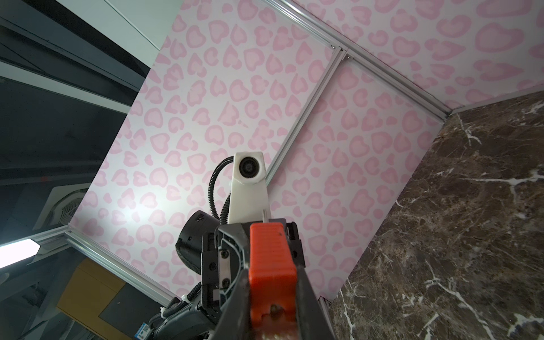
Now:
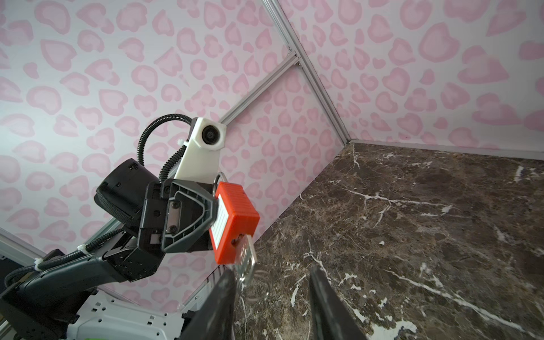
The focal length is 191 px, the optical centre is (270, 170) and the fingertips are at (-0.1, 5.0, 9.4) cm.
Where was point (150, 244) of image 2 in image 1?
[213, 301]
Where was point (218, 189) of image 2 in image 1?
[250, 234]
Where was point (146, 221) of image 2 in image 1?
[203, 277]
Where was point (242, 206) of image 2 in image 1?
[269, 260]
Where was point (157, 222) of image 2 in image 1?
[214, 276]
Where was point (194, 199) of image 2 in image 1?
[234, 248]
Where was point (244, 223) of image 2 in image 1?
[272, 286]
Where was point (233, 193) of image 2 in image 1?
[263, 238]
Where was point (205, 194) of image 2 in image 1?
[241, 242]
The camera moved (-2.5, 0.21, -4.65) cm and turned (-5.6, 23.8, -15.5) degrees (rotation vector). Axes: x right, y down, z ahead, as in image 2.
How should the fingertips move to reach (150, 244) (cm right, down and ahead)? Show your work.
In image 1: (213, 301)
Lens distortion: small
With the camera's turn undone = (213, 301) rotated by (5.6, -23.8, 15.5) degrees = (73, 273)
Disparity in x = 73 − 150 = -77 px
Pixels from centre = 73 − 270 = -197 px
Depth = (focal length × move right − pixels from centre × move ahead) ÷ disparity = (191 × (-2.5) − (-197) × (-4.65)) ÷ (-77) = (-477.5 − 916.05) ÷ (-77) = -1393.55 ÷ (-77) = 18.1 cm
Right of the camera ≈ -11.5 cm
Down from the camera ≈ 6.6 cm
Offset = (right, down, depth) − fingertips = (-11.5, 6.6, 18.1) − (-0.1, 5.0, 9.4) = (-11.4, 1.6, 8.7) cm
Would closing now pinch that exact spot? no
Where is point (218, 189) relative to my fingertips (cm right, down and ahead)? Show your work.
In image 1: (250, 234)
Lens distortion: small
With the camera's turn undone = (250, 234) rotated by (5.6, -23.8, 15.5) degrees = (146, 202)
Disparity in x = 146 − 218 = -72 px
Pixels from centre = 146 − 270 = -124 px
Depth = (focal length × move right − pixels from centre × move ahead) ÷ disparity = (191 × (-2.5) − (-124) × (-4.65)) ÷ (-72) = (-477.5 − 576.6) ÷ (-72) = -1054.1 ÷ (-72) = 14.6 cm
Right of the camera = (x − centre x) × depth ÷ focal length = (218 − 270) × 14.6 ÷ 191 = -4.0 cm
Down from the camera = (y − centre y) × depth ÷ focal length = (189 − 170) × 14.6 ÷ 191 = 1.5 cm
Offset = (right, down, depth) − fingertips = (-4.0, 1.5, 14.6) − (-0.1, 5.0, 9.4) = (-3.9, -3.5, 5.2) cm
Would closing now pinch that exact spot? no
